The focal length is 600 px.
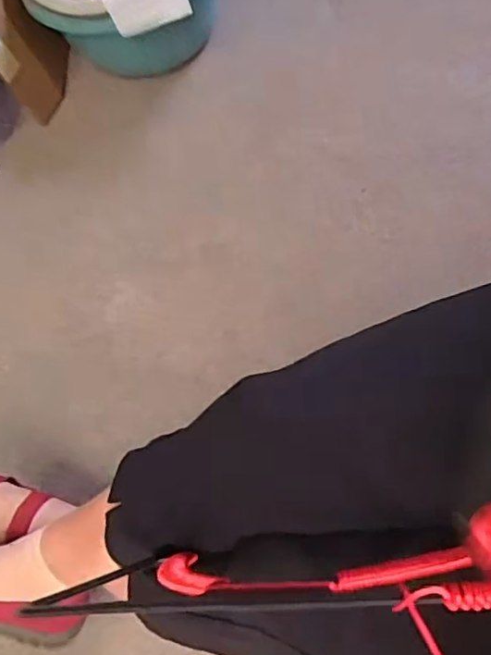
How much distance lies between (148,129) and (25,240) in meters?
0.279

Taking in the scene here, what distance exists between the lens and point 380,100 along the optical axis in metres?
0.946

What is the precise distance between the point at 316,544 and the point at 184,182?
804 millimetres

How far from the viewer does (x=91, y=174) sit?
1130 millimetres

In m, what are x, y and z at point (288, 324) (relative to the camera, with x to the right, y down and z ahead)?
(0.074, -0.002, 0.923)

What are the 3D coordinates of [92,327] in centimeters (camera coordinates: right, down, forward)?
(-22.2, 0.6, 99.4)

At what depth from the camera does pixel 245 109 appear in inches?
43.93

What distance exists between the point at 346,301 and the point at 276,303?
109 millimetres

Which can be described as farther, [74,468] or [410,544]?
[74,468]

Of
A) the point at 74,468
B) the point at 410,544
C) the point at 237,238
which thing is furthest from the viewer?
the point at 237,238

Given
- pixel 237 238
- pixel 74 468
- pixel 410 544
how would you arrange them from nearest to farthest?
pixel 410 544, pixel 74 468, pixel 237 238

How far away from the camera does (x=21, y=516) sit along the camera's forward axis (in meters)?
0.730

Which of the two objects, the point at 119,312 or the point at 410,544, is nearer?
the point at 410,544

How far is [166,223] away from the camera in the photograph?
1.026m

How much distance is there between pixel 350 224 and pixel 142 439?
1.457 feet

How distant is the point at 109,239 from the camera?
106.3cm

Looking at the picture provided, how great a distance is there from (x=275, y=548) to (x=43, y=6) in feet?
3.340

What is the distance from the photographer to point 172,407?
0.899 metres

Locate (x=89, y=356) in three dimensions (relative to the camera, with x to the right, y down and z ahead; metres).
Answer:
(-0.223, 0.049, 0.968)

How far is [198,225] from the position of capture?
1.014 m

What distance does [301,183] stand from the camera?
1.040 metres

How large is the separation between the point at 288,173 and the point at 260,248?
16.5 centimetres

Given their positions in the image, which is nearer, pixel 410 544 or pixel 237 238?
pixel 410 544
